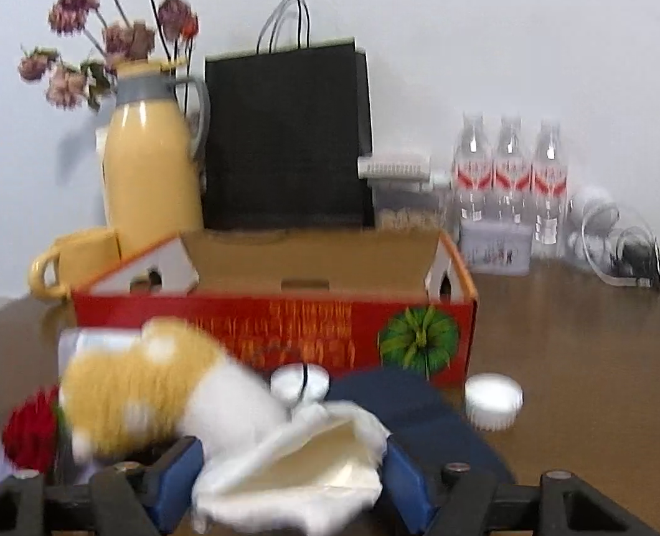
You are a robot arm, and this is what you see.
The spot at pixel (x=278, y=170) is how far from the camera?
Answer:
About 69.1cm.
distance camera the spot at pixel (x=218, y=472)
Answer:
About 11.2cm.
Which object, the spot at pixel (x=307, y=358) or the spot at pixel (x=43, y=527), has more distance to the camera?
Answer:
The spot at pixel (x=307, y=358).
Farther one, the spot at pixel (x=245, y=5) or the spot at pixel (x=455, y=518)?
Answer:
The spot at pixel (x=245, y=5).
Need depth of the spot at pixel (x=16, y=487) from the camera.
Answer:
About 6.8cm.
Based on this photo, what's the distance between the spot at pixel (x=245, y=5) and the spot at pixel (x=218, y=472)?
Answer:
About 82.1cm.
